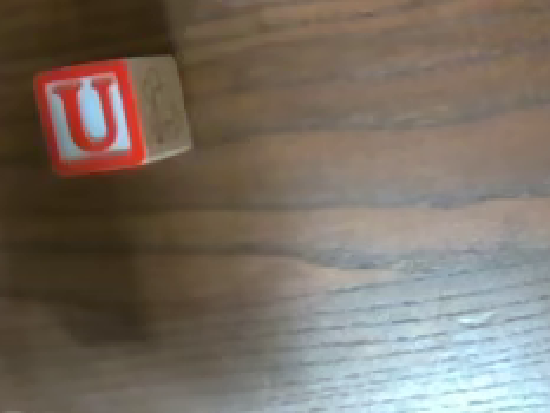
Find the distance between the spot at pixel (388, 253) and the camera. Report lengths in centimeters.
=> 24.3 centimeters.
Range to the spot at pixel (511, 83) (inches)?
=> 8.6 inches.
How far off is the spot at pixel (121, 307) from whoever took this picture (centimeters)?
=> 28.0 centimeters.
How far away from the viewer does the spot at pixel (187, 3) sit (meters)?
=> 0.248 meters.
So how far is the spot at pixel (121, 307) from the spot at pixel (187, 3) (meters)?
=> 0.106 meters.
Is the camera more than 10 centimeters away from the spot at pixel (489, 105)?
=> Yes.
